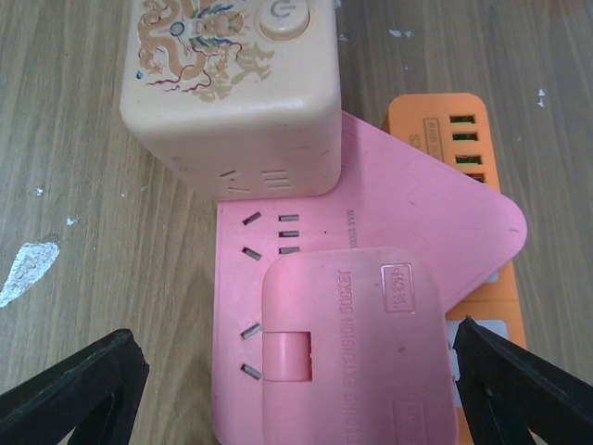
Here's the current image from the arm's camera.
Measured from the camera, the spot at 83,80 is 16.6 cm away.
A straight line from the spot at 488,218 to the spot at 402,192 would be 3.1 cm long.
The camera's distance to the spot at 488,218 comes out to 12.9 cm.
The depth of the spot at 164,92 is 8.6 cm.
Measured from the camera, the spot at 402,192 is 13.4 cm away.
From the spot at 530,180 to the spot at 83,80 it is 26.7 cm.
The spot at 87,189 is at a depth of 15.5 cm.
